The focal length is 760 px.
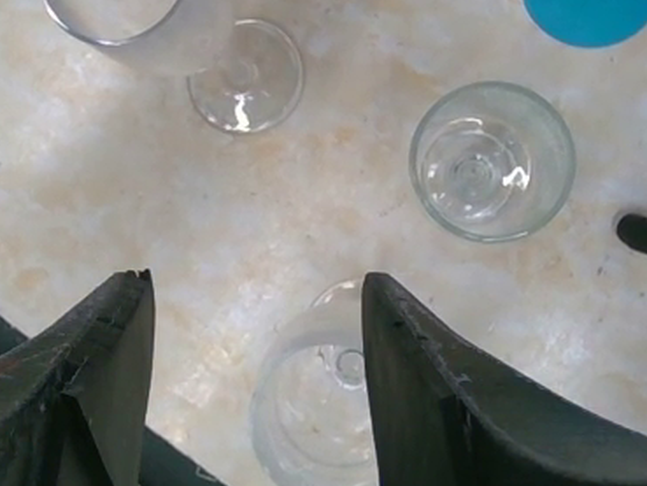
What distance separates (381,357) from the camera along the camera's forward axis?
125 mm

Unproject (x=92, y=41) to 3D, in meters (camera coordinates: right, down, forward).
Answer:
(-0.074, -0.064, 0.233)

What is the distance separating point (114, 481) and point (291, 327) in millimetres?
335

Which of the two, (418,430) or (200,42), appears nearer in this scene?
(418,430)

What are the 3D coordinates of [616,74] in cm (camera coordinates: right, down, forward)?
(16.1, -9.3, 42.2)

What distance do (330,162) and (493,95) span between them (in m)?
0.099

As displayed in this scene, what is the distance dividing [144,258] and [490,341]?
0.674 ft

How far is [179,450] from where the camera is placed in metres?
0.454

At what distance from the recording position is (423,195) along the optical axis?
420mm

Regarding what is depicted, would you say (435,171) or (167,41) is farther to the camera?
(435,171)

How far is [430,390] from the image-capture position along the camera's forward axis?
91 mm

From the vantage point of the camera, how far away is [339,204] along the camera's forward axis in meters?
0.440

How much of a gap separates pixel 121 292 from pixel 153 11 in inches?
5.36

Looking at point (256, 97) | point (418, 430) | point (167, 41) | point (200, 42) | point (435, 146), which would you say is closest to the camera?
point (418, 430)

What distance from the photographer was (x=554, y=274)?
0.429 meters

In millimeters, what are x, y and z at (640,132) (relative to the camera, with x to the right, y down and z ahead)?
(173, -61, 422)

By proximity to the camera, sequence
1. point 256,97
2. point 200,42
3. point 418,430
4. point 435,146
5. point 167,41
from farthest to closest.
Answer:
point 256,97 → point 435,146 → point 200,42 → point 167,41 → point 418,430

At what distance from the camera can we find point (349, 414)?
0.443 meters

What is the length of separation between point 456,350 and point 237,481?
375mm

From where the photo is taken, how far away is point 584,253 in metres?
0.427

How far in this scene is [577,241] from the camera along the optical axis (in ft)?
1.400

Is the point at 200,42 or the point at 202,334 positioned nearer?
the point at 200,42

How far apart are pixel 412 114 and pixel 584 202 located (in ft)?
0.346
